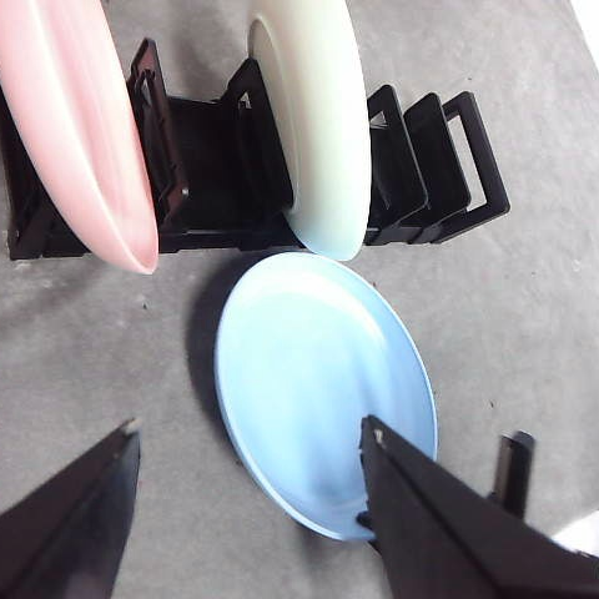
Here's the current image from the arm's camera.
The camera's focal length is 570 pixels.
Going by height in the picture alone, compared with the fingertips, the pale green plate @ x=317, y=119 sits higher.
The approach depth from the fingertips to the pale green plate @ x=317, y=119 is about 199 mm.
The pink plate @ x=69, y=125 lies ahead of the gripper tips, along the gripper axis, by 117 mm.
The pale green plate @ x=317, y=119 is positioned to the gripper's right.
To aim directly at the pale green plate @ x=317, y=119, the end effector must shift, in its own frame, up.
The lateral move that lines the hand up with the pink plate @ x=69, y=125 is 69 mm to the left.
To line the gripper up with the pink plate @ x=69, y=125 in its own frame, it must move 58 mm up.
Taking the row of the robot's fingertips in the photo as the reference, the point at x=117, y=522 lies below it.
